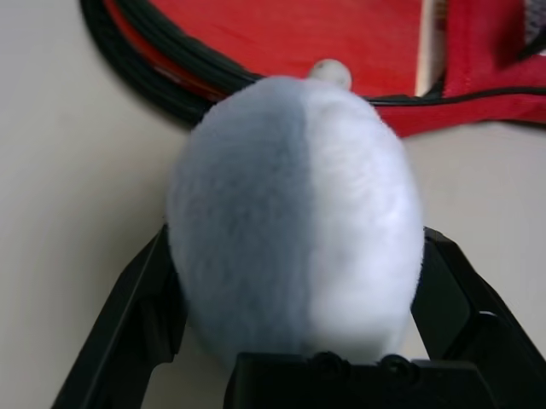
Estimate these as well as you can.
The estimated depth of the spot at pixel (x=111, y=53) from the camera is one hundred sixty-five millimetres.
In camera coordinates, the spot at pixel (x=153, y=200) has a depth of one hundred fifty millimetres.
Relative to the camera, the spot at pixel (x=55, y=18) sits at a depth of one hundred seventy millimetres.
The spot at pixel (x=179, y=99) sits one hundred sixty millimetres from the camera.
